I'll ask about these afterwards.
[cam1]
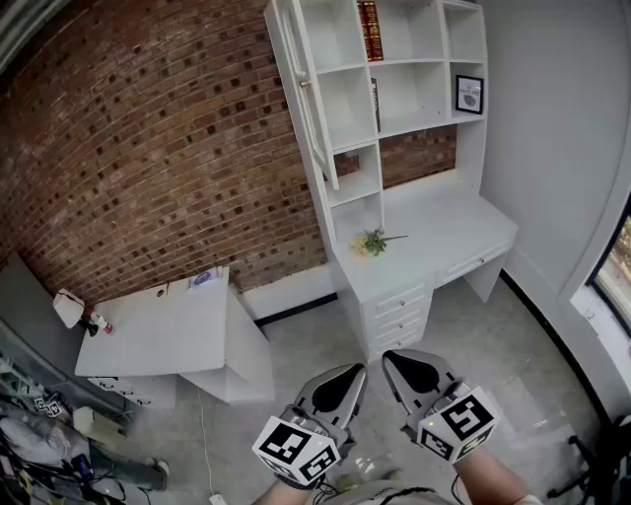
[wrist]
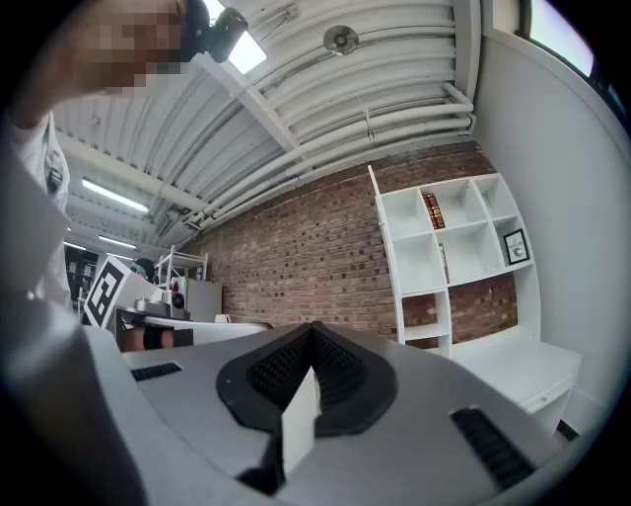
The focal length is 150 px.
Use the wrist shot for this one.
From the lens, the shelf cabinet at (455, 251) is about 0.83 metres away.
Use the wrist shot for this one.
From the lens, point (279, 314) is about 1.41 metres away.
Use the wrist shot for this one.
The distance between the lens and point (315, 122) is 1.25 metres.
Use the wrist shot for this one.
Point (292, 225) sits 1.59 metres from the camera.
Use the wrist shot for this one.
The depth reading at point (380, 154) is 1.28 metres.
